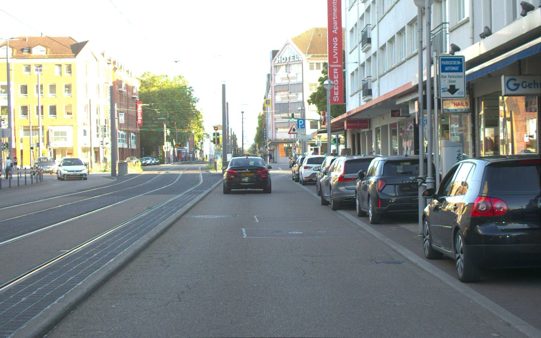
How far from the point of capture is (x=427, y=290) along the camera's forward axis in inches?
435

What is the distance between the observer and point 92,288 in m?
10.6

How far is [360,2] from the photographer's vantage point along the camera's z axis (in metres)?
64.4

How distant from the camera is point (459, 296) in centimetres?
1063

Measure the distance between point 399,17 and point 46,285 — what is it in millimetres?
36541

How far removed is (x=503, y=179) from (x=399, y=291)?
1715mm

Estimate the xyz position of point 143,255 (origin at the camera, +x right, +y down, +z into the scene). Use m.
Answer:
(-1.86, 1.32, 14.39)

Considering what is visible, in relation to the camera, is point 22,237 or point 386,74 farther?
point 386,74

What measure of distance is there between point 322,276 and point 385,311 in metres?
2.91

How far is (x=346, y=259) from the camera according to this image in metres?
14.3

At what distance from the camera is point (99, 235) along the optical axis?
17573mm

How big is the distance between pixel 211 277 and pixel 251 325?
3.55 metres

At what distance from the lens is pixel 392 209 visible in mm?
20129

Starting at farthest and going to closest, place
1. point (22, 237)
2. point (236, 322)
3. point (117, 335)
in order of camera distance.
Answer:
point (22, 237)
point (236, 322)
point (117, 335)

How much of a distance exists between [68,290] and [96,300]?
0.36 meters

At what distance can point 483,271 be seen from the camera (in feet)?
35.8

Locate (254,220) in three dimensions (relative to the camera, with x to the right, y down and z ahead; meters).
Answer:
(-0.34, 1.28, 22.42)

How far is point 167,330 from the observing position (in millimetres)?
8513

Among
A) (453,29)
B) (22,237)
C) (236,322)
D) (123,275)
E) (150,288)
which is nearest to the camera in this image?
(236,322)

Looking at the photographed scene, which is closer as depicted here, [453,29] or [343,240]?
[343,240]

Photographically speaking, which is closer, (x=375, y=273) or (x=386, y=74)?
(x=375, y=273)

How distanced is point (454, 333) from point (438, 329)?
0.22m

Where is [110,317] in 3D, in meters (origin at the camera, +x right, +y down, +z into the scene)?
(-1.50, 1.43, 9.13)
